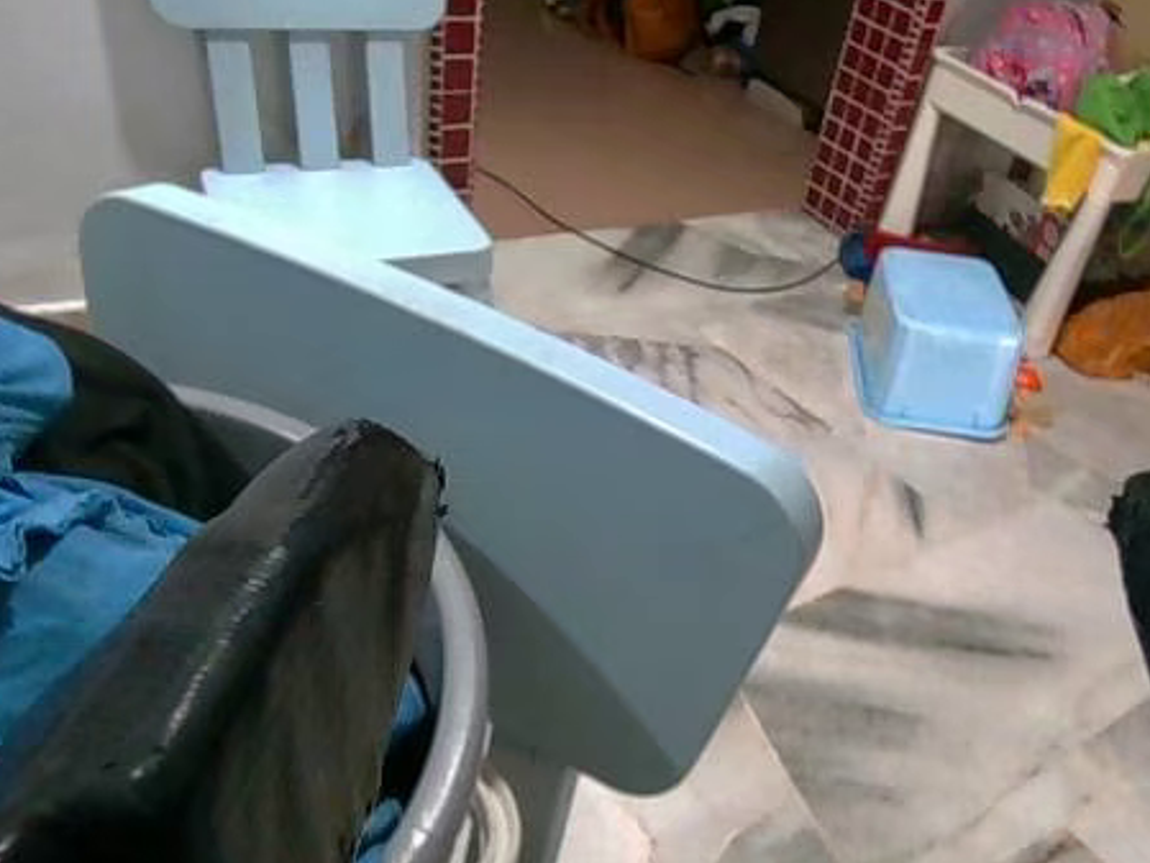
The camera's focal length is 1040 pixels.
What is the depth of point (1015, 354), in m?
1.566
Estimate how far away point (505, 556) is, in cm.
45.0
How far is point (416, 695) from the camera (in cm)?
36.6
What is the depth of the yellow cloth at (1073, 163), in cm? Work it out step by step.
Real size ≈ 14.6 cm
Opposite edges: (1064, 213), (1081, 123)
Apparent size = sqrt((1081 - 1064)^2 + (213 - 123)^2) = 92 px
Depth = focal length * real size / apparent size = 1040 * 14.6 / 92 = 165.0 cm
